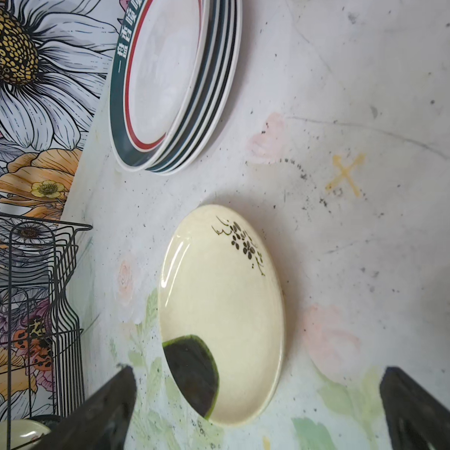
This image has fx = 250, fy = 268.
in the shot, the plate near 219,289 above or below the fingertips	above
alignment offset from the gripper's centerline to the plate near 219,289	left: 3.0 centimetres; down: 4.1 centimetres
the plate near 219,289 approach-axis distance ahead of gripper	10.6 centimetres
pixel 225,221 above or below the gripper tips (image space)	above
